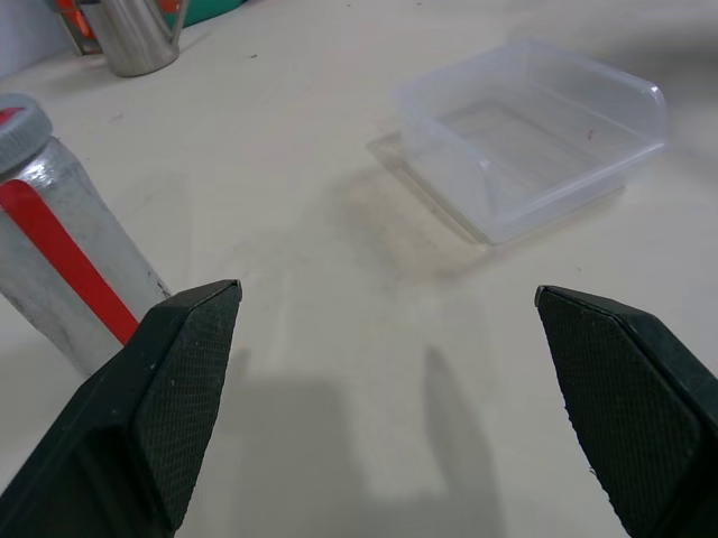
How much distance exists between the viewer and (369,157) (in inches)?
10.51

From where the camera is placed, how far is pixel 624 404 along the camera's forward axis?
0.233ft

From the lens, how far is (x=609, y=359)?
0.248 feet

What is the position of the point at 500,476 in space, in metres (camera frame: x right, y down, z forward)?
(0.042, 0.062, 0.132)

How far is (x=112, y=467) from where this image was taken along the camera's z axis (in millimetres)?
58

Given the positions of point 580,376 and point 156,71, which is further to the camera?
point 156,71

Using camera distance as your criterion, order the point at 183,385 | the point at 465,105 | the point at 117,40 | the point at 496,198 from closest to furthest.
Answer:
the point at 183,385, the point at 496,198, the point at 465,105, the point at 117,40

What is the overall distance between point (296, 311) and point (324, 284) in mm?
19

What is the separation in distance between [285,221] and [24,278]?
13.0 centimetres

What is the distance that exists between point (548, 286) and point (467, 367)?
2.64 inches

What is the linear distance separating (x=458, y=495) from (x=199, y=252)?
16.8 cm

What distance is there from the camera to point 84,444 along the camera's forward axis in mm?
55

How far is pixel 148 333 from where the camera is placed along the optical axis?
71 millimetres

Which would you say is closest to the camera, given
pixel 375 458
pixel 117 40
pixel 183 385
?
pixel 183 385

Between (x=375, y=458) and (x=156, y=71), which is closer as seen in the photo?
(x=375, y=458)

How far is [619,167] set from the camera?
20.8cm

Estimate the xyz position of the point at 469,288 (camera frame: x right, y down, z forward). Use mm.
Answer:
(46, 7, 185)

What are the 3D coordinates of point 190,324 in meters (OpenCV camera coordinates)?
(-0.028, 0.009, 0.074)

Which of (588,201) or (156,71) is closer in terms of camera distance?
(588,201)

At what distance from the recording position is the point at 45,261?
123 millimetres

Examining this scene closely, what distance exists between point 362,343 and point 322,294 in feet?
0.111

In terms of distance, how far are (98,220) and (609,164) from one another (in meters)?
0.212

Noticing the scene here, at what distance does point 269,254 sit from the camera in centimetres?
22.2
